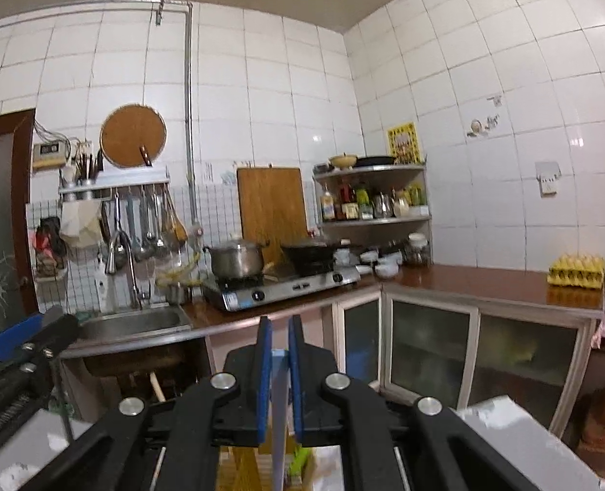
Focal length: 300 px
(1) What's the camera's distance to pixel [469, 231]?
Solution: 1.62 metres
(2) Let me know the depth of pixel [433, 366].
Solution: 1.30 metres
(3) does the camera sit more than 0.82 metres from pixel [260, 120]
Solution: yes
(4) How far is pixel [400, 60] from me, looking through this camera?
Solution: 1.78 metres
